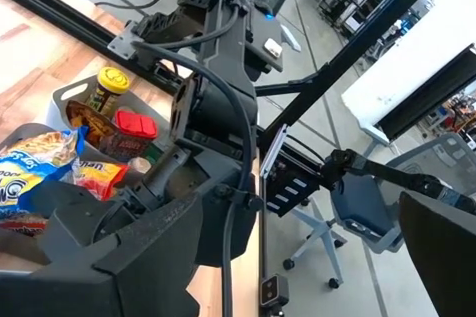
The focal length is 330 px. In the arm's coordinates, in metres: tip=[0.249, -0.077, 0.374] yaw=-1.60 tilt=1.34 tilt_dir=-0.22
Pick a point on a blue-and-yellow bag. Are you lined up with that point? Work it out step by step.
Blue-and-yellow bag: at (11, 183)
Where the gripper would land if it went straight down: below the image
Offset right in the image ≈ -0.125 m
Offset up in the image ≈ 0.160 m
Image right, in the arm's axes = (cos(yaw), sin(yaw)) = (cos(-1.60), sin(-1.60)) = (-0.029, -1.000)
Image up, in the arm's axes = (-sin(yaw), cos(yaw)) = (1.000, -0.029)
Move = offset right × image right + offset up × image up = -0.125 × (-0.029, -1.000) + 0.160 × (1.000, -0.029) = (0.164, 0.120) m
New position = tip + move = (0.249, -0.077) + (0.164, 0.120) = (0.413, 0.043) m
Distance to move = √(0.164² + 0.120²) = 0.203 m
Lined up (within 0.02 m)? 0.203 ≥ 0.02, so no
